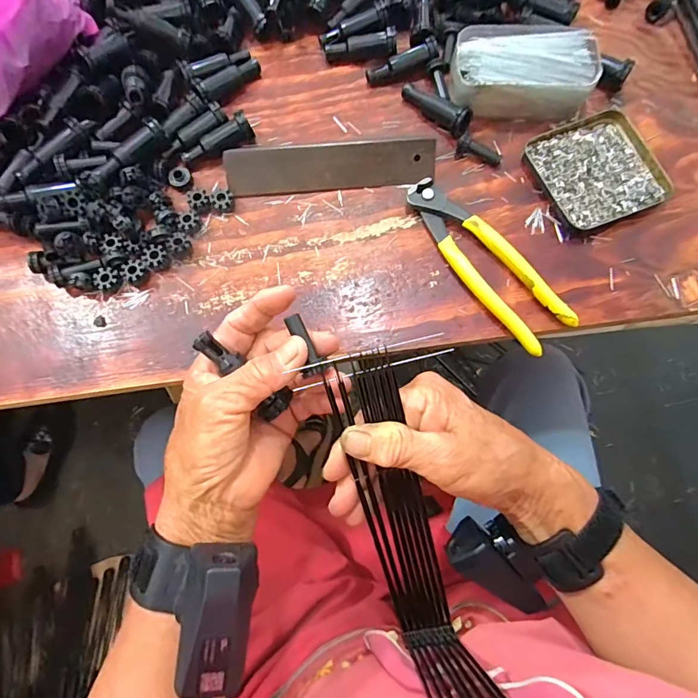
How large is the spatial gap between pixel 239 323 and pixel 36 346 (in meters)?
0.20

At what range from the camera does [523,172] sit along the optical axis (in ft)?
1.23

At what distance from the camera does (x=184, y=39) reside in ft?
1.27

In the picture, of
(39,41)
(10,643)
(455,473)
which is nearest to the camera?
(455,473)

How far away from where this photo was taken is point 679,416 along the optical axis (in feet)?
3.42

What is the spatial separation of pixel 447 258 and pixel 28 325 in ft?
1.12

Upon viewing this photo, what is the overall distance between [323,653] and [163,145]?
0.44m

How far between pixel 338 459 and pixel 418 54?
358mm

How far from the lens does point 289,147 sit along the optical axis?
35.3 centimetres

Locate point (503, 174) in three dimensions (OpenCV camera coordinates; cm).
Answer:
(13.5, -15.2, 37.5)

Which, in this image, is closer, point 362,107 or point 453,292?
point 453,292

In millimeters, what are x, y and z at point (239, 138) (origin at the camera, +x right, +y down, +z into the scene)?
(-95, -183, 374)

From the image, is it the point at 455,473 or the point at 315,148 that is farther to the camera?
the point at 315,148

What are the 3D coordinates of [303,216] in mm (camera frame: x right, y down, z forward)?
(-39, -113, 368)

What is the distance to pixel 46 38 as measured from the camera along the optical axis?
0.34 metres

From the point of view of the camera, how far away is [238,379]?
0.24 meters

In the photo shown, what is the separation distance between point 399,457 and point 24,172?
1.204 feet

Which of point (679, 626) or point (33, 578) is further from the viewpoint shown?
point (33, 578)

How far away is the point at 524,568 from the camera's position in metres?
0.28

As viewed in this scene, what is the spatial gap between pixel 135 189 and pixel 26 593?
3.363ft

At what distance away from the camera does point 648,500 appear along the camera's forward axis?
0.97 metres

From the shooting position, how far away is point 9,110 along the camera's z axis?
1.119ft

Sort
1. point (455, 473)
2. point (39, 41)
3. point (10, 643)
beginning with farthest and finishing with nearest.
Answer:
point (10, 643)
point (39, 41)
point (455, 473)
